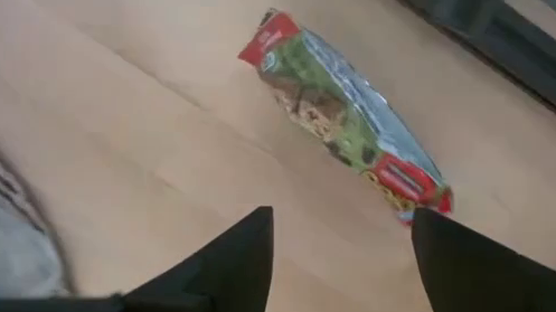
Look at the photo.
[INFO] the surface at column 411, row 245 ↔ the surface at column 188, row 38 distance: 17.1 cm
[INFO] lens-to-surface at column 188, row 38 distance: 20.1 cm
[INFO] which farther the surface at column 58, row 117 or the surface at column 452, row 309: The surface at column 58, row 117
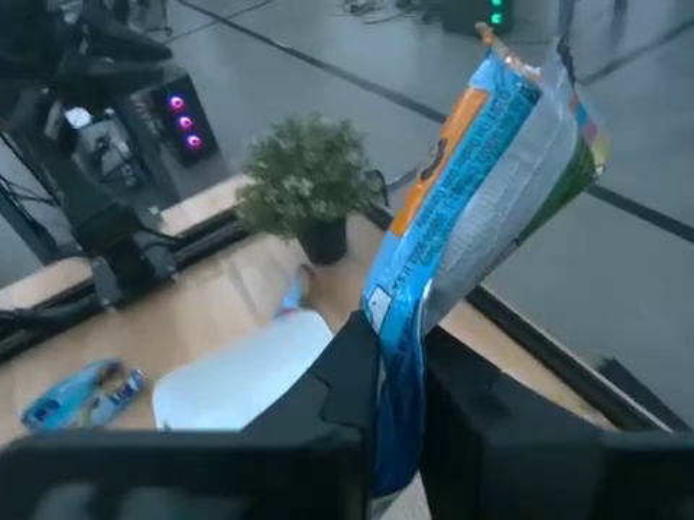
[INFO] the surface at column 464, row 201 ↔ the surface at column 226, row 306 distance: 63.0 cm
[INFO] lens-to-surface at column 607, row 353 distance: 158.0 cm
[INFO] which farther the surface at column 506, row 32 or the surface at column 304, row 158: The surface at column 506, row 32
